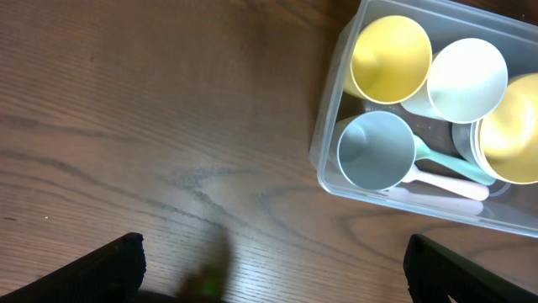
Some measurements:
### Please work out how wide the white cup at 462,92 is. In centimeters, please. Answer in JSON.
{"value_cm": 7.1}

